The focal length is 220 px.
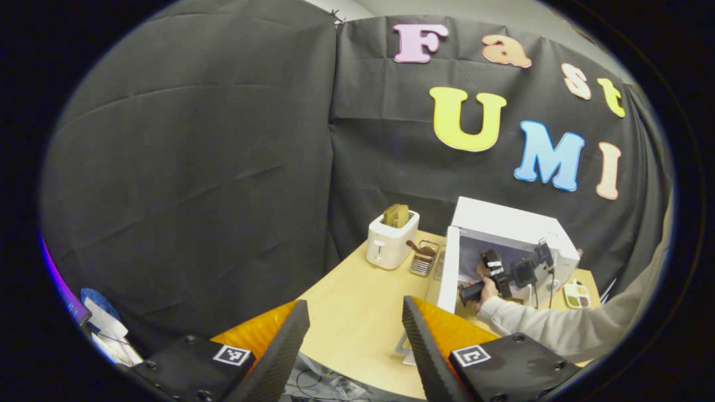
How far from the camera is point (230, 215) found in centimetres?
70.2

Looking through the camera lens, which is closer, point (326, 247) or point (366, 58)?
point (366, 58)

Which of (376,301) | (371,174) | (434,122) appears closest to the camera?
(376,301)

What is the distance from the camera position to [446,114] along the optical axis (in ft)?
2.773

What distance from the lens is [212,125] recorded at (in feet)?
1.854

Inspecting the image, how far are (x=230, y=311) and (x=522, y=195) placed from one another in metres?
1.499

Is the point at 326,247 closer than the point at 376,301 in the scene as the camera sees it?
No

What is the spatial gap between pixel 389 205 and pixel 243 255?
2.457 ft

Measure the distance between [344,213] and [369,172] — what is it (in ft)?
1.032

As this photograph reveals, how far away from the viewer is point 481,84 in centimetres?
73.2

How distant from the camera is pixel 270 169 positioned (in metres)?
0.816

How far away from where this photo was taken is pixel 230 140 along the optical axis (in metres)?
0.643

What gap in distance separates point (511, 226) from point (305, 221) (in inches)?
35.54

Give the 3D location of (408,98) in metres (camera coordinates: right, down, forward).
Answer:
(0.239, -0.557, 0.892)

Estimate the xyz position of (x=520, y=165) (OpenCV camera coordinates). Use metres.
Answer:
(0.756, -0.198, 0.771)

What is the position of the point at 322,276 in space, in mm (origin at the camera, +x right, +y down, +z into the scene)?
(-222, 534, 1239)

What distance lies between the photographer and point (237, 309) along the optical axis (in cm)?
75.2

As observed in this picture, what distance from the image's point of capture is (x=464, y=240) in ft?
1.868

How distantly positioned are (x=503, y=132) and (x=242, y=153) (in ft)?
3.627

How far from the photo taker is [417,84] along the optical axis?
33.62 inches

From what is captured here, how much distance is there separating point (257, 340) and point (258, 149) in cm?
81.2

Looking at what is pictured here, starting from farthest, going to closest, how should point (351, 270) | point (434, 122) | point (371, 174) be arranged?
point (371, 174)
point (434, 122)
point (351, 270)

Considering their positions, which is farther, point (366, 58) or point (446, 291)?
point (366, 58)
